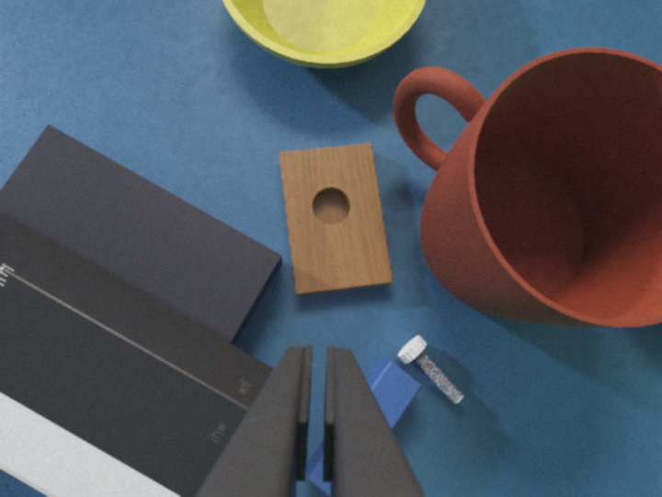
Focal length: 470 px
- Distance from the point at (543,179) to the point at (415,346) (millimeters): 110
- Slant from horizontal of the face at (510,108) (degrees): 87
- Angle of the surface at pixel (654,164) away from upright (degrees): 2
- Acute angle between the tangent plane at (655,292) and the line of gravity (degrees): 1
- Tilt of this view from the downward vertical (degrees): 10
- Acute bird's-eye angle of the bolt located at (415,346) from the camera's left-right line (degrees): 47
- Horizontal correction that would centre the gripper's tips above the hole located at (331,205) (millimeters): 71
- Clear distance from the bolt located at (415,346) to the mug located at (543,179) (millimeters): 26
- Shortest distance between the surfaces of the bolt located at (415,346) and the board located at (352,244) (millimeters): 28
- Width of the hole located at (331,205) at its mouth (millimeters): 19
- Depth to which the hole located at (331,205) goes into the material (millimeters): 9
